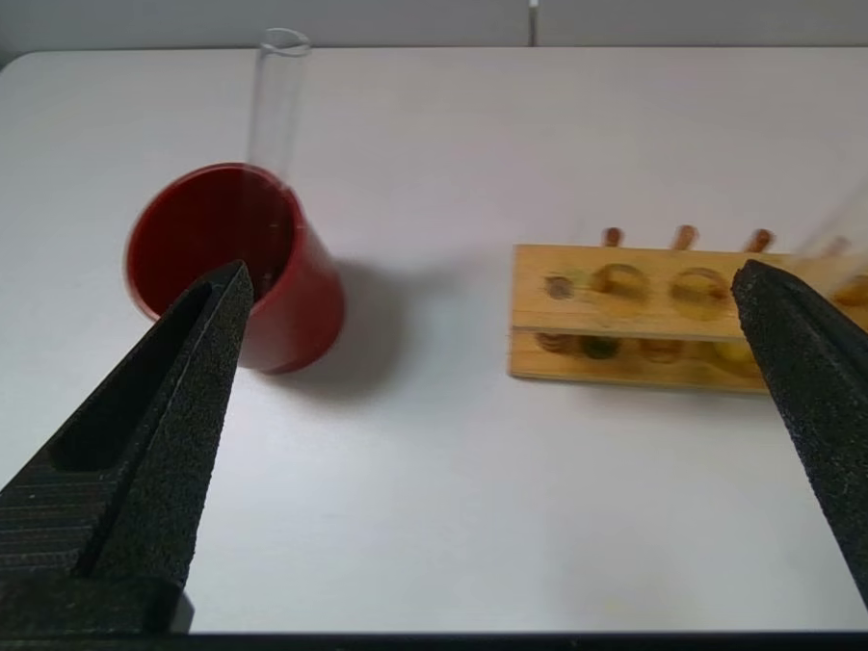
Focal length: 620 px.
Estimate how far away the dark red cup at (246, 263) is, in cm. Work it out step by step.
True span ≈ 10.8 cm
Edge pixels: (145, 210), (343, 314)
Span in pixels = √((343 - 145)² + (314 - 210)²) = 224 px
Distance from the camera = focal length · true span / span in pixels = 620 · 10.8 / 224 = 29.9 cm
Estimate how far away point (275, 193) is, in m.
0.283
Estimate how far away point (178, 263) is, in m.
0.301
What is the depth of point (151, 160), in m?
0.410
